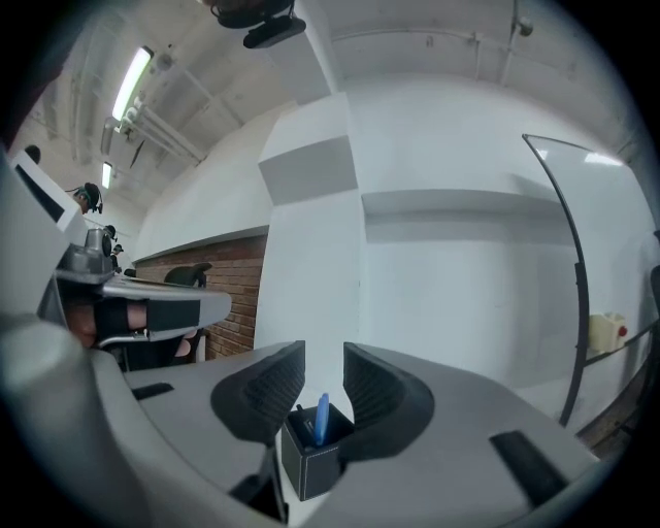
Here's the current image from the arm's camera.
Point (218, 157) is how far from the camera?
Answer:
1348 mm
Out of point (244, 210) and point (279, 293), which is closer in?
Answer:
point (279, 293)
what depth is point (438, 282) at
Answer:
548 mm
Range to point (193, 233)?
Answer:
1037 mm
How far from point (310, 204) is point (438, 282)?
Answer:
607 mm
camera to point (308, 219) distance pls
Answer:
598 mm
